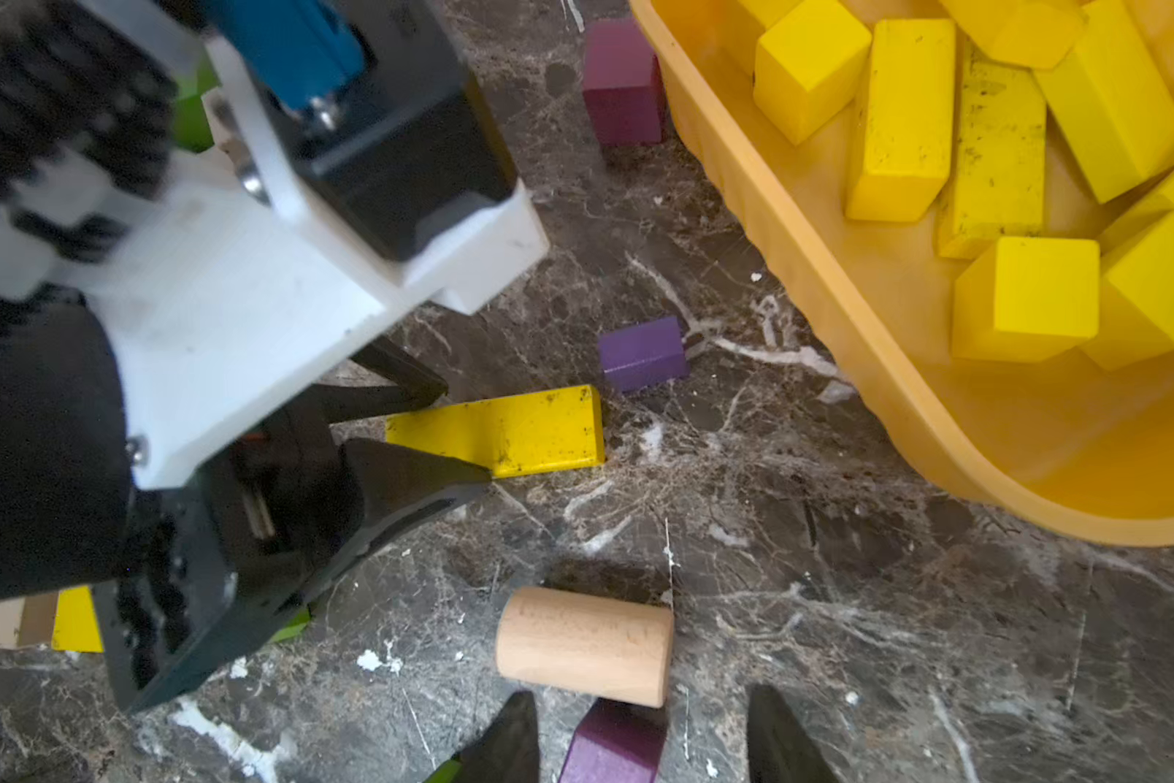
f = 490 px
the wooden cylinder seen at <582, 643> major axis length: 2.4 inches
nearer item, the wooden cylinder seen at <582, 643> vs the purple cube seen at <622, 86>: the wooden cylinder
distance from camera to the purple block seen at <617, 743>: 6.4 inches
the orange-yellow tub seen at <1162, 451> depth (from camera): 5.9 inches
